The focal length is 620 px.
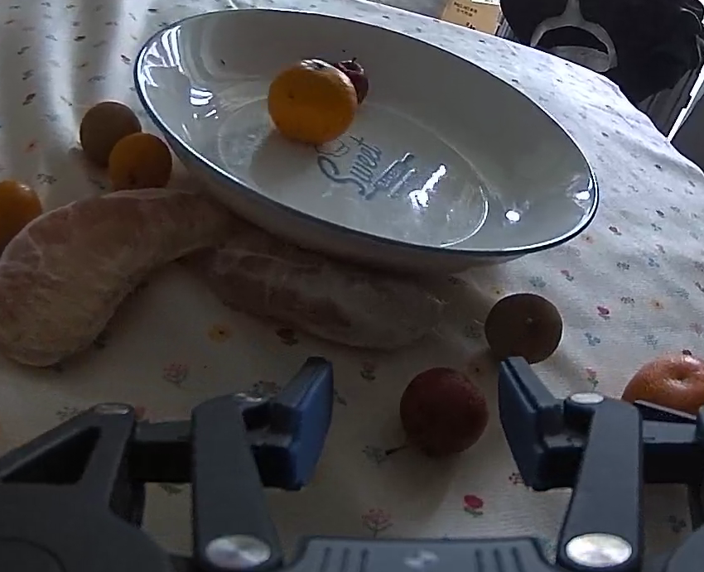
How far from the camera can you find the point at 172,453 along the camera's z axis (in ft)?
0.304

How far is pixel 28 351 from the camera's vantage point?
0.158m

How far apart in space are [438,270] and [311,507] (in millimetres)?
90

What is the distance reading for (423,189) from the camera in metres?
0.277

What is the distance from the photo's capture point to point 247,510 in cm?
7.2

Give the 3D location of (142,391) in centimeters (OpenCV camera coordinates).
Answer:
(-6.1, 3.1, 17.0)

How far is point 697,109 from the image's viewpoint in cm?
100.0

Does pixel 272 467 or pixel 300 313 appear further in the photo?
pixel 300 313

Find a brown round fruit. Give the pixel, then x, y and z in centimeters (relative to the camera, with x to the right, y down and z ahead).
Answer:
(524, 327), at (6.0, 1.5, 21.0)

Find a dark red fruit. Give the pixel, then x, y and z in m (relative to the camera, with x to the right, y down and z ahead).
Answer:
(444, 411), at (0.026, 0.036, 0.172)

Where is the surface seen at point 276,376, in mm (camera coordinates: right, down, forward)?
(-24, 28, 188)

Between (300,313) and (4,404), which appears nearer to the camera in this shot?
(4,404)

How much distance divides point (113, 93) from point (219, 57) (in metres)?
0.055

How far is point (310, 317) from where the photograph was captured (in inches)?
7.69

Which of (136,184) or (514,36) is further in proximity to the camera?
(514,36)

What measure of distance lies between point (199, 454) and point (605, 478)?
0.183 feet

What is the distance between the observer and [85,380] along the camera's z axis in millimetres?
166

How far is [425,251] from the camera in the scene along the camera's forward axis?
0.182 meters

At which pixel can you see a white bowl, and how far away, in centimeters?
(510, 136), 30.3 centimeters

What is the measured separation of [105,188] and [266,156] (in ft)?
0.233
